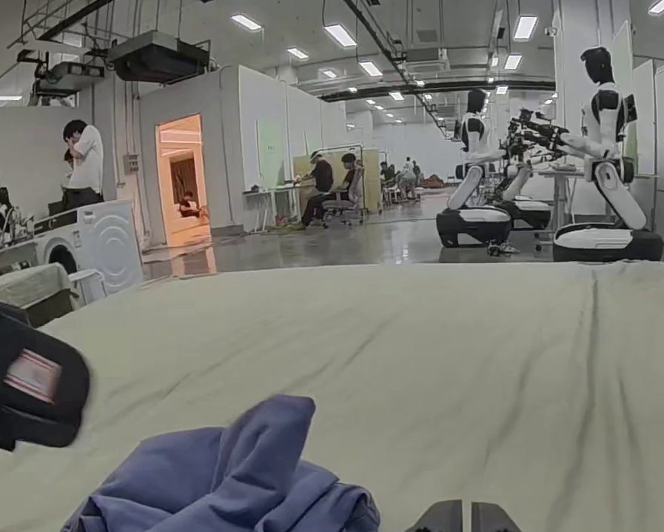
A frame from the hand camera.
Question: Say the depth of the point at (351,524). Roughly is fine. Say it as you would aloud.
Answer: Ten inches

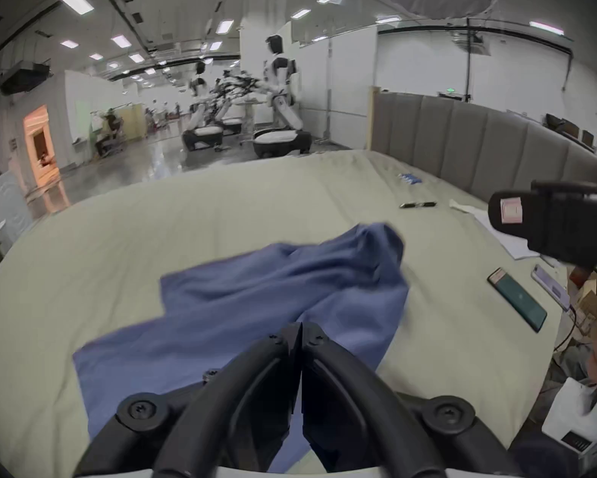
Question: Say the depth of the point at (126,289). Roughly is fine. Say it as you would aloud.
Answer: Twelve inches

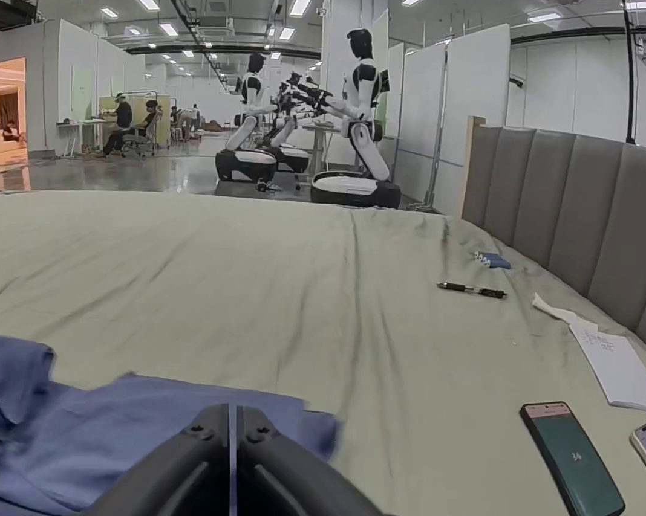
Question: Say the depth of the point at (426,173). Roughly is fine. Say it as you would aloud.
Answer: One hundred forty-two inches

